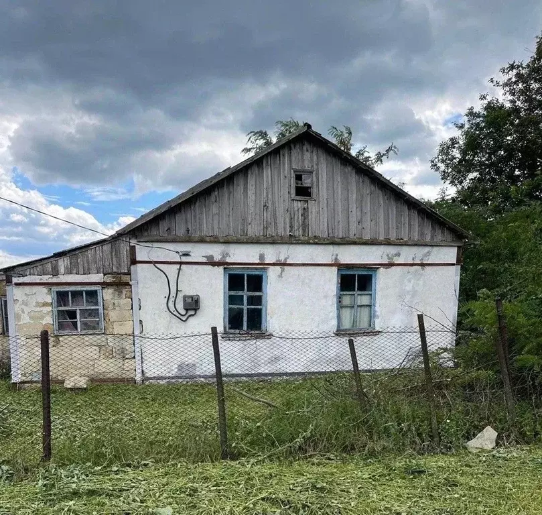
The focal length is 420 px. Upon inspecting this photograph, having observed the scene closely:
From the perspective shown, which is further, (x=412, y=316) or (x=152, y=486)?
(x=412, y=316)

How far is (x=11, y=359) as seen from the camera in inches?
348

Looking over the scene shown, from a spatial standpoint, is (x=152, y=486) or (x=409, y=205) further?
(x=409, y=205)

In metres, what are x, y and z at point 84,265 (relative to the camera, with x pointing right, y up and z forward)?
(-3.89, -0.18, 8.69)

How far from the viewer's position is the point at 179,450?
4.50m

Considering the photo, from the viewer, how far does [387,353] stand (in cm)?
969

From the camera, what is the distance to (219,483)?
3883 mm

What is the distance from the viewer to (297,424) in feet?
15.8

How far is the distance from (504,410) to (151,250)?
21.9 feet

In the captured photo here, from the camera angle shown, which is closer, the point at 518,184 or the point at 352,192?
the point at 352,192

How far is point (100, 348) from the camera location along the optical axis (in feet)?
29.1

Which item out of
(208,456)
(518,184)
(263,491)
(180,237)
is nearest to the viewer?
(263,491)

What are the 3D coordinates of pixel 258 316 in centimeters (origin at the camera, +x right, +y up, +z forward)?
(-28, -129, 912)

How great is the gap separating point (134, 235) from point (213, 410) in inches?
154

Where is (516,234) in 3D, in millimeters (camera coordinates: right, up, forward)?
(6656, 626, 11250)

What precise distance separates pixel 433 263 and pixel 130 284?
22.7 feet

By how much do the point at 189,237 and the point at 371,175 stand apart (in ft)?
14.3

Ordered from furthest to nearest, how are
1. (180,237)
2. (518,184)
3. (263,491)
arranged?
(518,184), (180,237), (263,491)

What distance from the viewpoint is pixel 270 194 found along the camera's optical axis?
912 centimetres

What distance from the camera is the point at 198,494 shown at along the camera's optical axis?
3.67 m

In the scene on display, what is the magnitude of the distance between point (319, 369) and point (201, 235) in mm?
3965

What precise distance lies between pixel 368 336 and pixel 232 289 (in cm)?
332

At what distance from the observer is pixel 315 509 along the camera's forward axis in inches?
136
